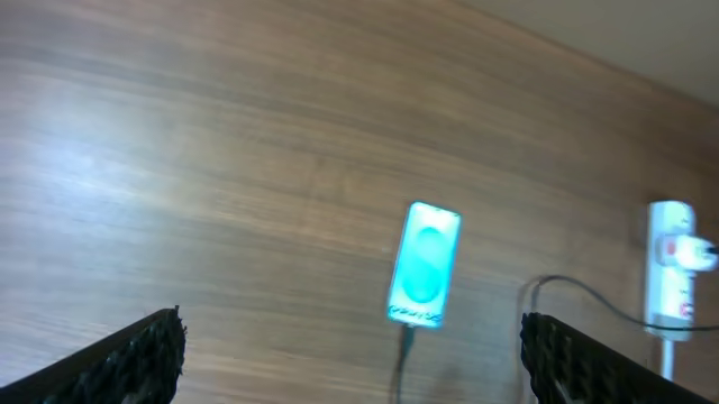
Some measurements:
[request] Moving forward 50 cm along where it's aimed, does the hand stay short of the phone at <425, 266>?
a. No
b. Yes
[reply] a. No
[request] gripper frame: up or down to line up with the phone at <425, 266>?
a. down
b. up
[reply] a. down
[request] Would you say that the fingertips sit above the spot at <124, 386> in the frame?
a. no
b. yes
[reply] b. yes
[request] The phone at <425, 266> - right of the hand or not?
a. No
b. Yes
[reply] b. Yes
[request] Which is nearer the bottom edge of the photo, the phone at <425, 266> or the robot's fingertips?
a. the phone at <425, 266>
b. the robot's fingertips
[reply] b. the robot's fingertips
